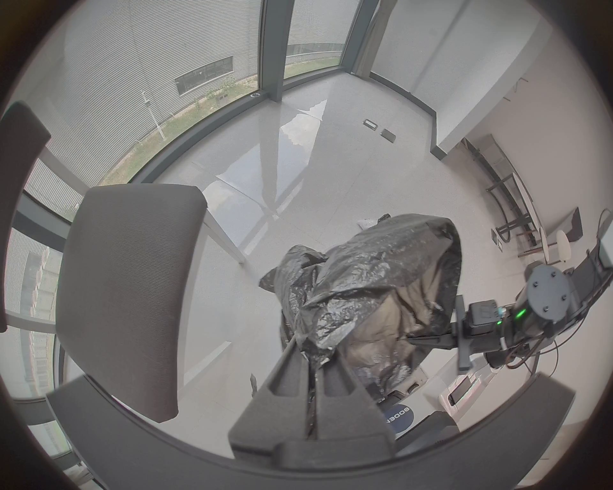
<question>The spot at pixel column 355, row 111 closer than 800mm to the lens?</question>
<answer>Nope</answer>
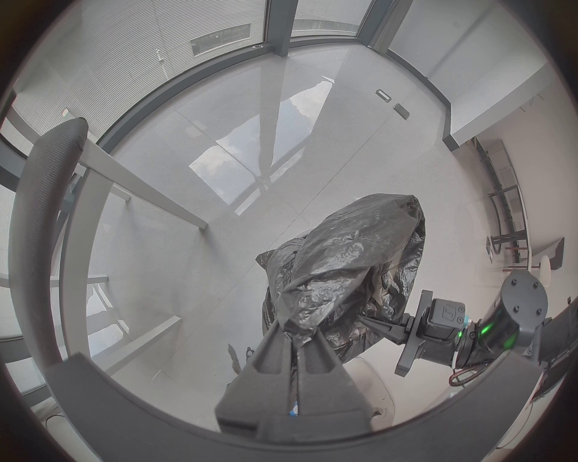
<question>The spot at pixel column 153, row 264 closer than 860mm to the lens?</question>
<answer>Yep</answer>
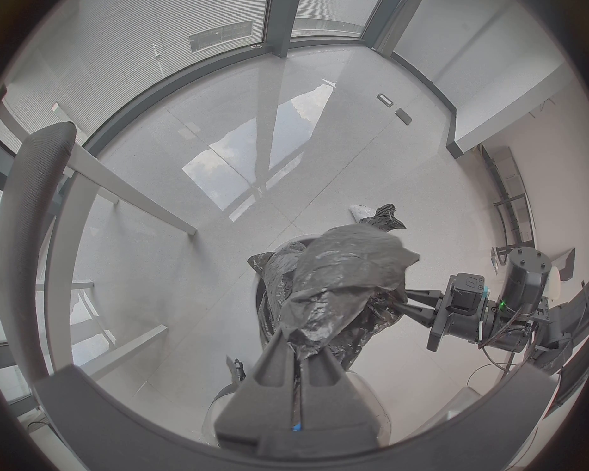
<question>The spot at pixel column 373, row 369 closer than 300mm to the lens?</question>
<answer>Nope</answer>
